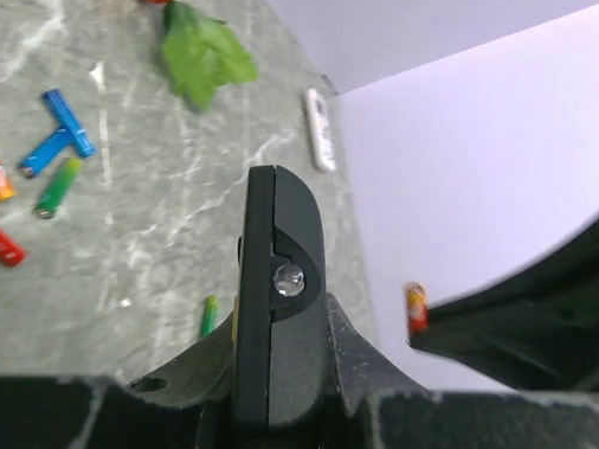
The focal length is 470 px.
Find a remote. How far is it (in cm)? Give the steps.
Location: (314, 101)
Edge pixels: (313, 88), (326, 170)
Span in the image = sqrt((326 - 313)^2 + (170 - 88)^2) = 83 px
Physical span: about 13.5 cm
Distance from the camera = focal length * physical span / span in the image = 470 * 13.5 / 83 = 76.4 cm
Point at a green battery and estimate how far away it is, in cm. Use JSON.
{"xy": [53, 194], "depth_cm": 26.2}
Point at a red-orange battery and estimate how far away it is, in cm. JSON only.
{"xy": [417, 310], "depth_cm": 25.0}
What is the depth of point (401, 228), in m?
0.880
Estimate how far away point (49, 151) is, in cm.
26.6
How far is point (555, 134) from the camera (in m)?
0.803
